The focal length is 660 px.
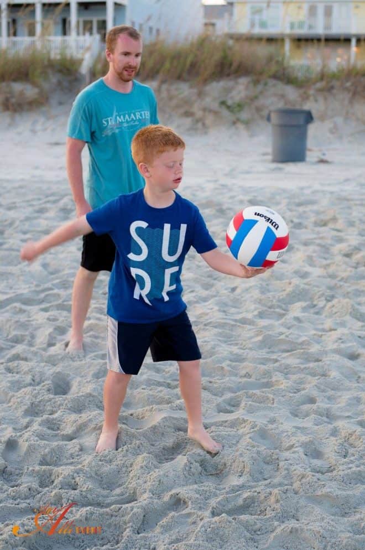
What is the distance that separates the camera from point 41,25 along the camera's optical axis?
23.2m

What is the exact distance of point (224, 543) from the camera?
7.34 feet

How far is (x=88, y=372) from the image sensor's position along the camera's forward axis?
3.61 metres

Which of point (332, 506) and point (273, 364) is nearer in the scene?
point (332, 506)

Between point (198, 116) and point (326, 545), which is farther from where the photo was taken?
point (198, 116)

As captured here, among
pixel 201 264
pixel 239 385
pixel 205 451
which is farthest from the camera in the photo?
pixel 201 264

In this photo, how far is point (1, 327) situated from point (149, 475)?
1935mm

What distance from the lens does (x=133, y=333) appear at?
105 inches

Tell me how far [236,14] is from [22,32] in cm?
950

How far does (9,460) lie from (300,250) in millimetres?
3497

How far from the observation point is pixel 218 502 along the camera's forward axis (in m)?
2.44

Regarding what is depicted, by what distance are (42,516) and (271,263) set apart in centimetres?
126

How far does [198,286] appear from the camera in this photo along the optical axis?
16.4ft

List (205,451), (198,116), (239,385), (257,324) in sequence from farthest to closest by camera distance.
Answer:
(198,116), (257,324), (239,385), (205,451)

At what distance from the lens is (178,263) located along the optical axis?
268 centimetres

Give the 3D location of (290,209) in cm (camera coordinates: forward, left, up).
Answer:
(683, -111, 67)

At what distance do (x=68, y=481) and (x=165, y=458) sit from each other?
1.44 feet

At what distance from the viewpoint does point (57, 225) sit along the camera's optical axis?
6.35 m

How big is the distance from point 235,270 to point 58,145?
10.9m

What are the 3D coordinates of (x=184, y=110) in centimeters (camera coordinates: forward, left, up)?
(1432, -5, 355)

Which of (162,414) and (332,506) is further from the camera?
(162,414)

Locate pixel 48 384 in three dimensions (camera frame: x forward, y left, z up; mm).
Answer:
(3428, 690, -564)

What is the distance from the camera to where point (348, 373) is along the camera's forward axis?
142 inches
